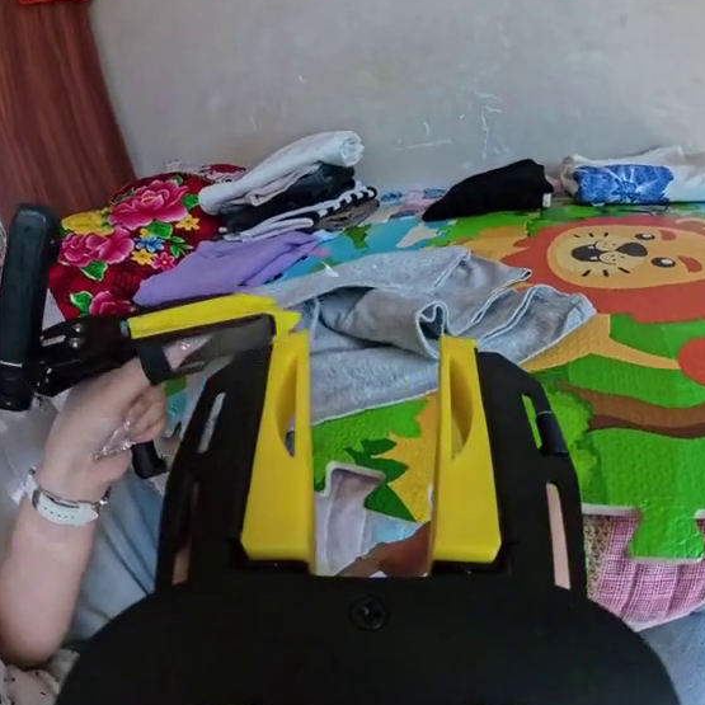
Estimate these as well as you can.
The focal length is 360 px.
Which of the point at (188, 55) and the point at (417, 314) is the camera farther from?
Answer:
the point at (188, 55)
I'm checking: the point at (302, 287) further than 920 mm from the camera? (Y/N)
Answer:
N
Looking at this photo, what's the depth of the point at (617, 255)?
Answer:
384 mm
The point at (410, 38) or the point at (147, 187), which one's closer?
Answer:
the point at (410, 38)
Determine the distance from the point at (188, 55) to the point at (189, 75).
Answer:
86 mm
